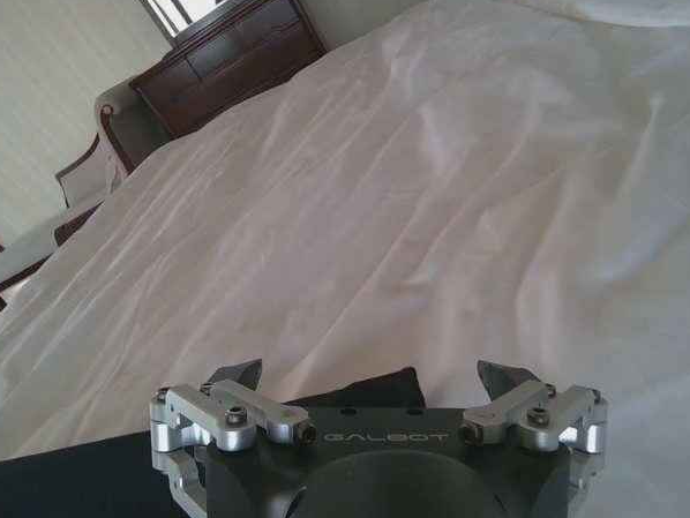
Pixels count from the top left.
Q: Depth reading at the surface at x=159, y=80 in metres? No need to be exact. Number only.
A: 2.79
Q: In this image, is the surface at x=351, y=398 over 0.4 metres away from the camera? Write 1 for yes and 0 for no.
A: 0
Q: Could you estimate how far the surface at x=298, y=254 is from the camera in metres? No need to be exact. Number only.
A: 0.46
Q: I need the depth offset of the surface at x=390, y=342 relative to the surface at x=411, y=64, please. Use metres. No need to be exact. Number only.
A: -0.43
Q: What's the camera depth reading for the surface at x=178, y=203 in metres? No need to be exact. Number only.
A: 0.83
